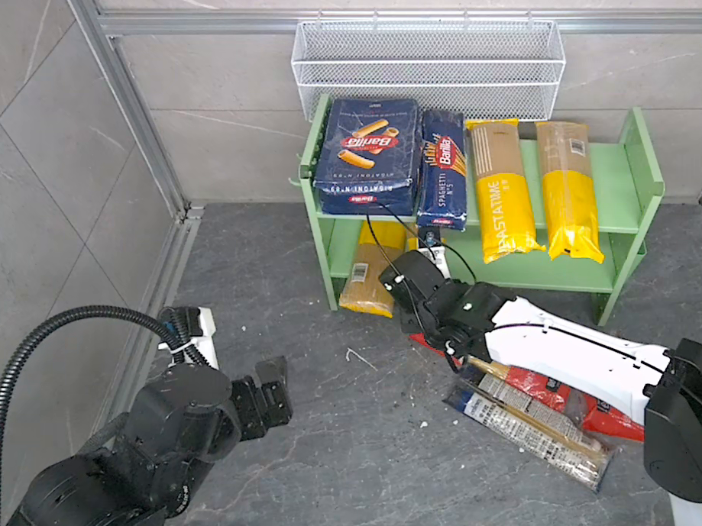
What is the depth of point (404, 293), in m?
0.671
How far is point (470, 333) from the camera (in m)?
0.614
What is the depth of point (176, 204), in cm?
123.9
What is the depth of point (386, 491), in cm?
84.5
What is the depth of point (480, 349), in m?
0.621
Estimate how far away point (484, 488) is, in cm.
85.0
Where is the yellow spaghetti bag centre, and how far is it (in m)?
(572, 212), 0.800 m
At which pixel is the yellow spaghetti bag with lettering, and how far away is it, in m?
(508, 223), 0.787 m
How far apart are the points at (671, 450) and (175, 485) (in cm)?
42.0
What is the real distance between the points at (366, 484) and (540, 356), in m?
0.427
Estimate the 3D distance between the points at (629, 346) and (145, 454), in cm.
42.8
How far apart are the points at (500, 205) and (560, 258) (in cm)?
11.2
